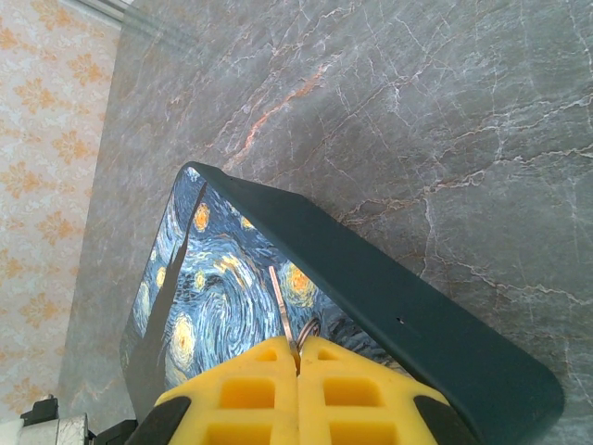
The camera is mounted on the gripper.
Input: Which would the camera see as farther away: the point at (x=145, y=93) or the point at (x=483, y=38)? Tell me briefly.
Output: That's the point at (x=145, y=93).
Input: Estimate the real-world distance between the point at (x=479, y=364) and the point at (x=534, y=232). No need to be exact. Tell me briefly.
Output: They're about 60 millimetres apart.
Input: The point at (x=534, y=232) closer than 200 millimetres to the lens?
Output: yes
Input: How much farther from the viewer is the point at (x=146, y=297) than the point at (x=479, y=364)? No need to be exact. Tell me briefly.
Output: by 92 millimetres
Input: Does the point at (x=502, y=304) lie farther from the camera than the point at (x=157, y=286)?
Output: no
Input: The point at (x=502, y=304) from the point at (x=483, y=38), distance? No need to be exact. Tell me briefly.
Output: Roughly 114 millimetres in a straight line.
Input: Give the 3D distance separating the point at (x=157, y=286) and the point at (x=146, y=297). No need to be exact. Tell me briefly.
Output: It's about 14 millimetres.
